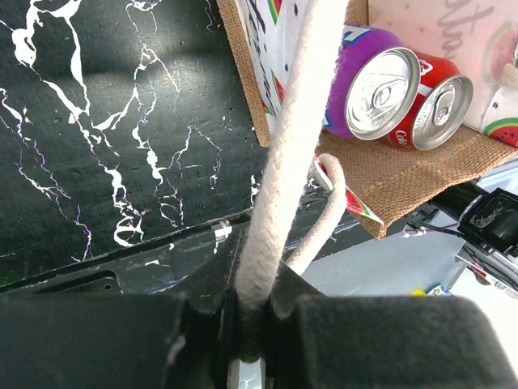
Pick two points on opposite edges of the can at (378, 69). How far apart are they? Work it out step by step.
True size ≈ 6.1 cm
Opposite edges: (363, 139), (387, 30)
Size in pixels = √((387 − 363)² + (139 − 30)²) = 112 px
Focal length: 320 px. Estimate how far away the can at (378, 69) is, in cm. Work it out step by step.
Distance = focal length × true size ÷ size in pixels = 320 × 6.1 ÷ 112 = 17.4 cm
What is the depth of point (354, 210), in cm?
20.0
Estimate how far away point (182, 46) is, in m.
0.23
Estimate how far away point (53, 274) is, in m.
0.29
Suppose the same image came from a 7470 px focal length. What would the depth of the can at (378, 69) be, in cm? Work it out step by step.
Distance = focal length × true size ÷ size in pixels = 7470 × 6.1 ÷ 112 = 406.8 cm
